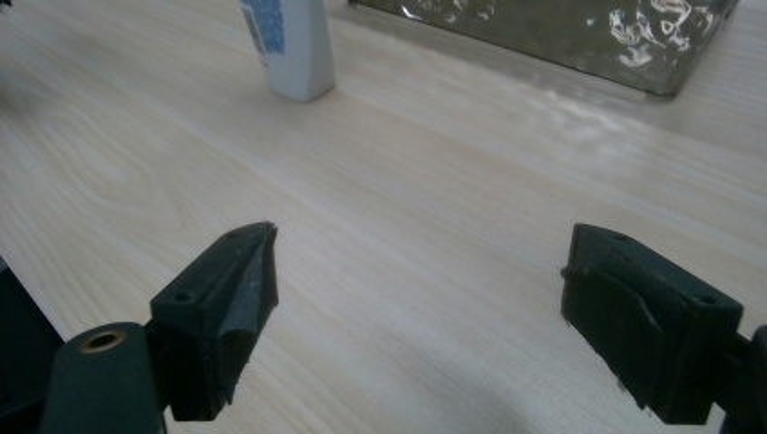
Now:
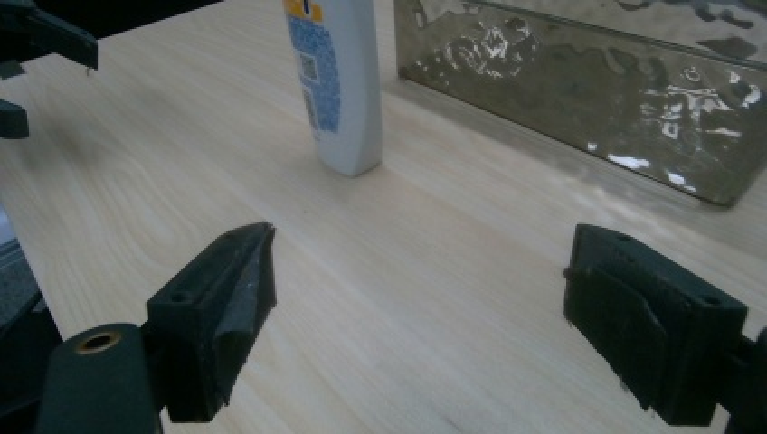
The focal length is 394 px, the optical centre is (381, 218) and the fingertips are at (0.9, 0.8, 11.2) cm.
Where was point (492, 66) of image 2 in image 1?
out of view
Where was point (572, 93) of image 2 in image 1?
[523, 2]
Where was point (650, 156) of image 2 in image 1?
[599, 56]
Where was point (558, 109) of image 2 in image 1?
[508, 19]
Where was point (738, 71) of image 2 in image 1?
out of view
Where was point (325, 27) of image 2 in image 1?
out of view
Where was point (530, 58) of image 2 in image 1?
out of view
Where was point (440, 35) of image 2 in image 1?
out of view
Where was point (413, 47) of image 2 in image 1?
out of view
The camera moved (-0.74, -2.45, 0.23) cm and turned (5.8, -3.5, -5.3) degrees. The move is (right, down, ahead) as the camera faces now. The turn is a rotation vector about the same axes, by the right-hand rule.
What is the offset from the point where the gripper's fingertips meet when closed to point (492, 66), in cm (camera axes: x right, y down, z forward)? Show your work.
Match in image 1: out of view, so can't triangulate
Estimated depth ~ 26.6 cm
Right of the camera = (x - centre x) * depth / focal length = (492 - 381) * 26.6 / 394 = 7.5 cm
Down from the camera = (y - centre y) * depth / focal length = (66 - 218) * 26.6 / 394 = -10.3 cm
Offset = (right, down, depth) - fingertips = (7.5, -10.3, 26.6) - (0.9, 0.8, 11.2) = (6.6, -11.1, 15.4) cm
Would closing now pinch that exact spot? no
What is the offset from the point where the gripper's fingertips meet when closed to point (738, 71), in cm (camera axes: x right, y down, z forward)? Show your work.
Match in image 1: out of view, so can't triangulate
Estimated depth ~ 17.2 cm
Right of the camera = (x - centre x) * depth / focal length = (738 - 381) * 17.2 / 394 = 15.6 cm
Down from the camera = (y - centre y) * depth / focal length = (71 - 218) * 17.2 / 394 = -6.4 cm
Offset = (right, down, depth) - fingertips = (15.6, -6.4, 17.2) - (0.9, 0.8, 11.2) = (14.7, -7.2, 6.0) cm
Would closing now pinch that exact spot? no
